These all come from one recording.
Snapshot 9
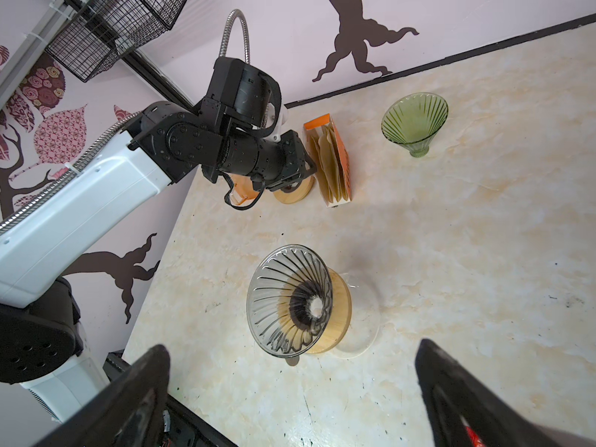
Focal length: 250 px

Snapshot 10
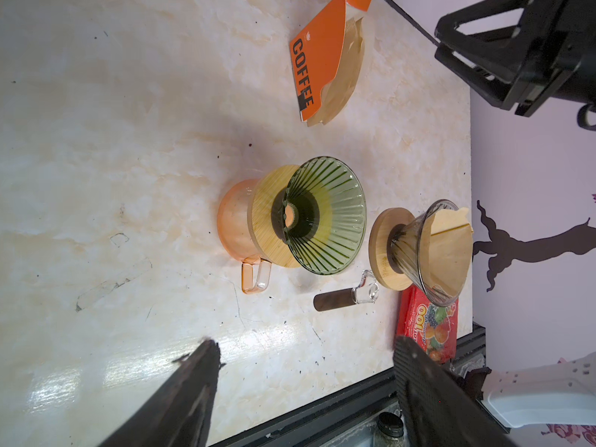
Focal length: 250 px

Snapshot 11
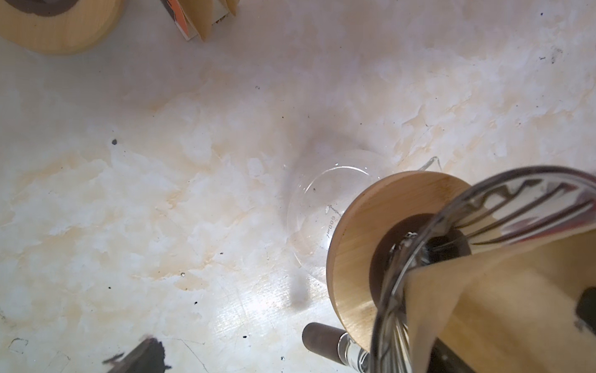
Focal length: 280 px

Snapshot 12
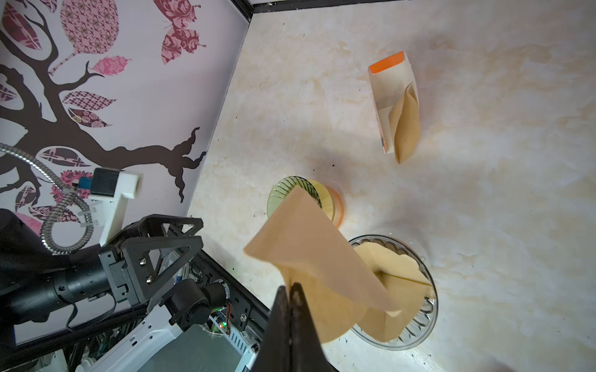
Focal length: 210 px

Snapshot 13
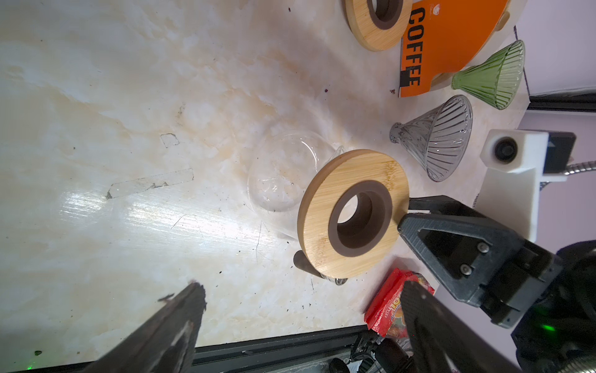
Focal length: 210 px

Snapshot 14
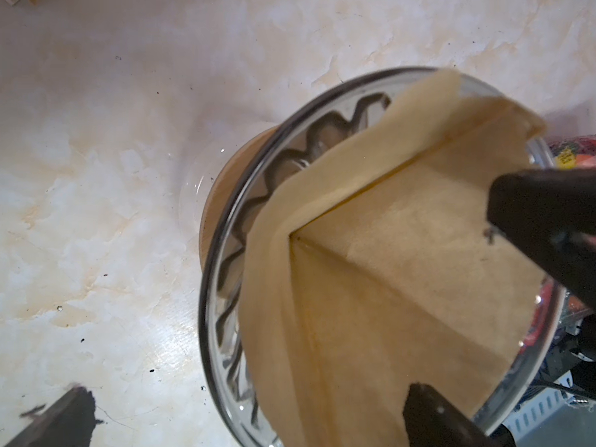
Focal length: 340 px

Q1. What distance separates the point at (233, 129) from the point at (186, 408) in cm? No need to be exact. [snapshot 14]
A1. 21 centimetres

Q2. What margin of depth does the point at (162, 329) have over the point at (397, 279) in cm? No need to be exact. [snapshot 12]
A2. 16 centimetres

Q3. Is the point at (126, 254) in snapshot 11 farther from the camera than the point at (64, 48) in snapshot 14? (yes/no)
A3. Yes

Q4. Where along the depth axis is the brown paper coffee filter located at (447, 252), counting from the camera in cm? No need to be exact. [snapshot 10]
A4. 30 centimetres

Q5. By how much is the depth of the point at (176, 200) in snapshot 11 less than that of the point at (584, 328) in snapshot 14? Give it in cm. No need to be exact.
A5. 15 centimetres

